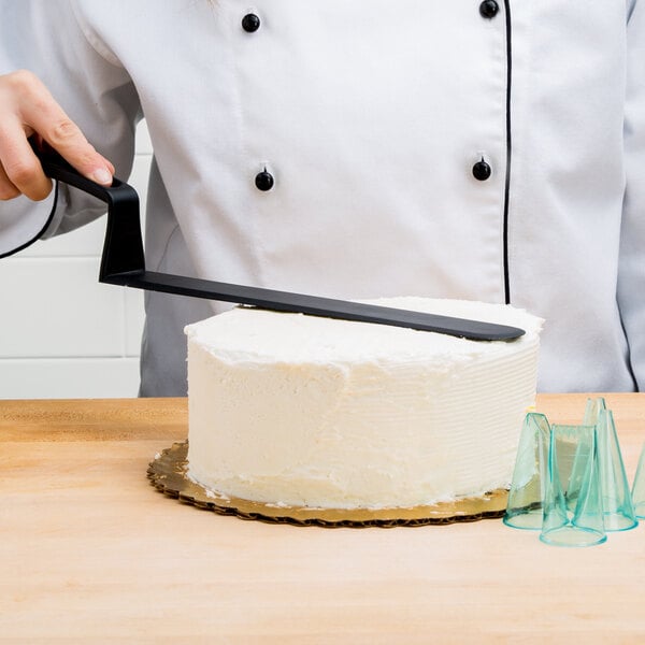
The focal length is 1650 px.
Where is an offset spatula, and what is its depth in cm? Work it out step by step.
Location: (141, 278)
Edges: (46, 171), (519, 334)
Apparent size = √((519 - 46)² + (334 - 171)²) = 500 px
Physical size ≈ 32.5 cm
Distance = focal length × physical size / apparent size = 1650 × 32.5 / 500 = 107.2 cm
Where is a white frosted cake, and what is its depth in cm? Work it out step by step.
Location: (357, 407)
Edges: (189, 411), (531, 401)
Apparent size = √((531 - 189)² + (411 - 401)²) = 342 px
Physical size ≈ 20.6 cm
Distance = focal length × physical size / apparent size = 1650 × 20.6 / 342 = 99.4 cm
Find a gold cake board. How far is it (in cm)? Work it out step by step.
Location: (331, 518)
Edges: (151, 479), (502, 515)
Apparent size = √((502 - 151)² + (515 - 479)²) = 353 px
Physical size ≈ 21.1 cm
Distance = focal length × physical size / apparent size = 1650 × 21.1 / 353 = 98.6 cm
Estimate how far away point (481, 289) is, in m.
1.298
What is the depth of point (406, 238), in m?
1.277
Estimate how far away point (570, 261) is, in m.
1.300
